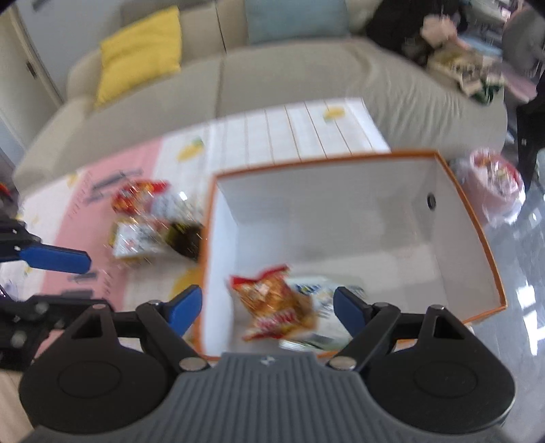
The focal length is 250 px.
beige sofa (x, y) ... x=279, y=82
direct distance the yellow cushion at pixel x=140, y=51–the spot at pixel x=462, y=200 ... 1199 millimetres
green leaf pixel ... not found
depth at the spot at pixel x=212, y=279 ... 251 millimetres
